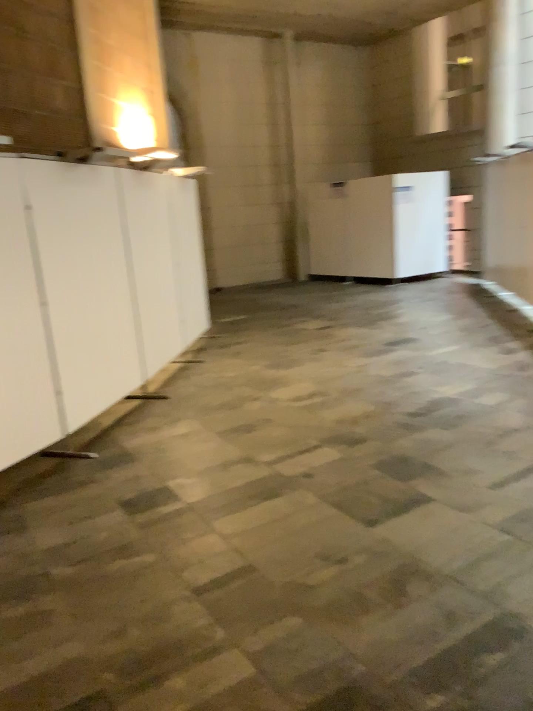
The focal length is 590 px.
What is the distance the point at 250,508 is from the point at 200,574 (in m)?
0.60

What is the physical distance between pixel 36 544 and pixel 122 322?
2.19 metres

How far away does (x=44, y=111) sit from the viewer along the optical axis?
169 inches

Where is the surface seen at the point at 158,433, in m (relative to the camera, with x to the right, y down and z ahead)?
(-0.79, 0.58, 4.31)

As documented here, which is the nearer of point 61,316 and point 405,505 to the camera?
point 405,505

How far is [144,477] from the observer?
3609mm

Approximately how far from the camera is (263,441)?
4.02 meters

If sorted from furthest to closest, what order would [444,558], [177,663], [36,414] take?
[36,414], [444,558], [177,663]

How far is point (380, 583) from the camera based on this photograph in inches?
96.2

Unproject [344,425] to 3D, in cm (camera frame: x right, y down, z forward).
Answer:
(54, 51, 420)

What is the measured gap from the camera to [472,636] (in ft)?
6.94

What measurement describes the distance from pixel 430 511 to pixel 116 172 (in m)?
3.43

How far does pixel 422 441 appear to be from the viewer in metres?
3.82

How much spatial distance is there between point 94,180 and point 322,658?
359 centimetres

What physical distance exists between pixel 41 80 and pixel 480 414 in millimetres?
3917

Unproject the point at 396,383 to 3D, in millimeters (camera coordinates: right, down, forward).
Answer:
(1080, 249, 4965)

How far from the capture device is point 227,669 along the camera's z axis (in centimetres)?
204

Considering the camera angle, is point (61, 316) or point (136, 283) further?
point (136, 283)

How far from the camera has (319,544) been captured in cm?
276

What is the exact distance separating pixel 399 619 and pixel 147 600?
1.02 m

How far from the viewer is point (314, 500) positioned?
125 inches

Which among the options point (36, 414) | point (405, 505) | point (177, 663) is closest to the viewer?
point (177, 663)
